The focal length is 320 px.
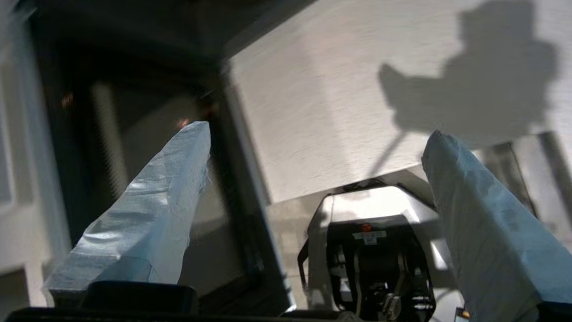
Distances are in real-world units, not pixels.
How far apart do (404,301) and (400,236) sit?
0.209 m

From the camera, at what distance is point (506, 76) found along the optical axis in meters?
0.326

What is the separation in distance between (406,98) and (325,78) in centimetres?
11.2

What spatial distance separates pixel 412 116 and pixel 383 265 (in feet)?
2.499

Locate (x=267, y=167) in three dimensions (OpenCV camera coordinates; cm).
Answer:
(-3.0, 0.9, 50.1)

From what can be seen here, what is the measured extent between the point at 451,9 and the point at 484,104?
0.110 metres

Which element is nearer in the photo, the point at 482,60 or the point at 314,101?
the point at 482,60

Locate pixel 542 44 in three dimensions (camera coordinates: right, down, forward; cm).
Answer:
(24.9, -11.3, 30.9)

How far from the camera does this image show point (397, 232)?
989mm

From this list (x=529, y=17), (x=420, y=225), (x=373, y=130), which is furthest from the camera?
(x=420, y=225)

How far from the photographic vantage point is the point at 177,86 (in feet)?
1.517

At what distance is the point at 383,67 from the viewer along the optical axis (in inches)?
15.53

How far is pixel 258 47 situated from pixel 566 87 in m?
0.380

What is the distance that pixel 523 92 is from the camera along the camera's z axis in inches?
12.60

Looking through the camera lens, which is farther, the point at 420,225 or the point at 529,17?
the point at 420,225

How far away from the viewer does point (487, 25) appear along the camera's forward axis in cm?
33.2

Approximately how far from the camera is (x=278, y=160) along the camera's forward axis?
0.488m

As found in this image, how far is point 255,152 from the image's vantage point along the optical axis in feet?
1.680

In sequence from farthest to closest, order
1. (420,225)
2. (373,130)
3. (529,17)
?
(420,225), (373,130), (529,17)

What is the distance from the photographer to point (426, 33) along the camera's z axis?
0.364m

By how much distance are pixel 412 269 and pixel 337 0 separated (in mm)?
827

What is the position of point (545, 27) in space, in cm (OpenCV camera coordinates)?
(25.0, -12.8, 30.6)
